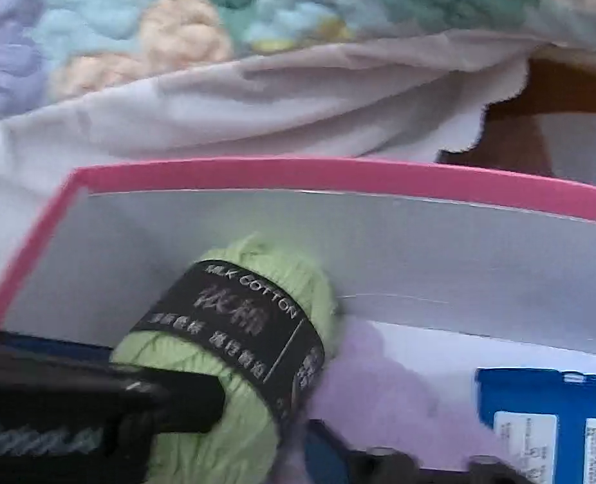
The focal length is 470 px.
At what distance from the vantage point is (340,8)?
0.182 metres

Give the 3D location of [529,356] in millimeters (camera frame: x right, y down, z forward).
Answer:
(110, 48, 201)

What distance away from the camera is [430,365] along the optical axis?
0.212 metres

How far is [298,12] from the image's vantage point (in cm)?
19.4

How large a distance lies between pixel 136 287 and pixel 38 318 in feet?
0.223

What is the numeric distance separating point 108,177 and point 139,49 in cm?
7.7

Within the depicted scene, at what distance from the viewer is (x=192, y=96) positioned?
0.235 meters

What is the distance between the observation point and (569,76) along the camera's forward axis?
0.579 feet

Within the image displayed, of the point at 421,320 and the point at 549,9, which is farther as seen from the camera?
the point at 421,320

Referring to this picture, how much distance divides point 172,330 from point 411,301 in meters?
0.106

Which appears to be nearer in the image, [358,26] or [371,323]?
[358,26]

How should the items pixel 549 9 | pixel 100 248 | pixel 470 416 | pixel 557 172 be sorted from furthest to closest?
pixel 557 172 > pixel 100 248 > pixel 470 416 > pixel 549 9

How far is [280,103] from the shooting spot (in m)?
0.239

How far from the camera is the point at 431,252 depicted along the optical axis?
0.178m

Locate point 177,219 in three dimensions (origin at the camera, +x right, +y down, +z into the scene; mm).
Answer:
(-52, -11, 204)

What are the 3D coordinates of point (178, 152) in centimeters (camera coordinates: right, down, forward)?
(-6.4, -5.1, 25.8)

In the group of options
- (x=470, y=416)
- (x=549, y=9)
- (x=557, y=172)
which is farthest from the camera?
(x=557, y=172)

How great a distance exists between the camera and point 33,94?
233 mm

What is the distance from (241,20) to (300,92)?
0.153ft

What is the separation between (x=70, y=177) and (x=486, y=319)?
0.194 meters

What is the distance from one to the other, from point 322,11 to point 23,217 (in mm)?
221

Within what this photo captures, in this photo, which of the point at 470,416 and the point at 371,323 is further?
the point at 371,323

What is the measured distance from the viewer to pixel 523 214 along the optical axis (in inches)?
5.86
